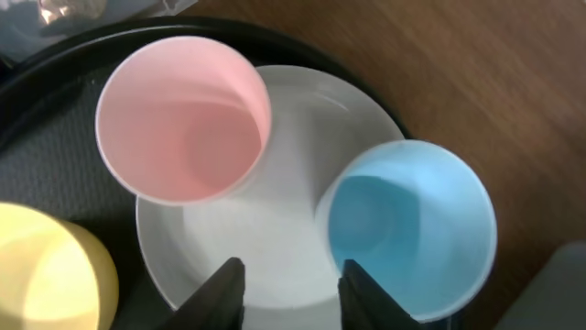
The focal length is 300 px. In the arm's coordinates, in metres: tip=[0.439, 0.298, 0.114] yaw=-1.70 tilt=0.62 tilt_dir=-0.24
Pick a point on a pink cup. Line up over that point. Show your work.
Pink cup: pixel (200, 74)
Going straight down, the gripper lands at: (278, 244)
Error right in the image ~ -0.044 m
Error up in the image ~ 0.091 m
Image right, in the arm's axes = (cos(yaw), sin(yaw)) = (cos(-1.70), sin(-1.70)) = (-0.129, -0.992)
Image up, in the arm's axes = (-sin(yaw), cos(yaw)) = (0.992, -0.129)
Move = error right * image right + error up * image up = -0.044 * (-0.129, -0.992) + 0.091 * (0.992, -0.129) = (0.096, 0.032) m
Target = tip + move = (0.439, 0.298) + (0.096, 0.032) = (0.535, 0.330) m
Length of the move = sqrt(0.096**2 + 0.032**2) = 0.101 m
Lined up already (within 0.02 m)? 0.101 >= 0.02, so no
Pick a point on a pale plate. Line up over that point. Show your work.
Pale plate: pixel (253, 225)
Going straight down, the gripper lands at: (278, 244)
Error right in the image ~ -0.018 m
Error up in the image ~ 0.013 m
Image right, in the arm's axes = (cos(yaw), sin(yaw)) = (cos(-1.70), sin(-1.70)) = (-0.129, -0.992)
Image up, in the arm's axes = (-sin(yaw), cos(yaw)) = (0.992, -0.129)
Move = error right * image right + error up * image up = -0.018 * (-0.129, -0.992) + 0.013 * (0.992, -0.129) = (0.015, 0.016) m
Target = tip + move = (0.439, 0.298) + (0.015, 0.016) = (0.454, 0.314) m
Length of the move = sqrt(0.015**2 + 0.016**2) = 0.022 m
Lined up already (within 0.02 m)? 0.022 >= 0.02, so no
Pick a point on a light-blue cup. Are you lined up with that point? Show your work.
Light-blue cup: pixel (383, 223)
Going straight down, the gripper lands at: (278, 244)
Error right in the image ~ 0.072 m
Error up in the image ~ 0.014 m
Image right, in the arm's axes = (cos(yaw), sin(yaw)) = (cos(-1.70), sin(-1.70)) = (-0.129, -0.992)
Image up, in the arm's axes = (-sin(yaw), cos(yaw)) = (0.992, -0.129)
Move = error right * image right + error up * image up = 0.072 * (-0.129, -0.992) + 0.014 * (0.992, -0.129) = (0.005, -0.073) m
Target = tip + move = (0.439, 0.298) + (0.005, -0.073) = (0.444, 0.225) m
Length of the move = sqrt(0.005**2 + (-0.073)**2) = 0.073 m
Lined up (within 0.02 m)? 0.073 >= 0.02, so no
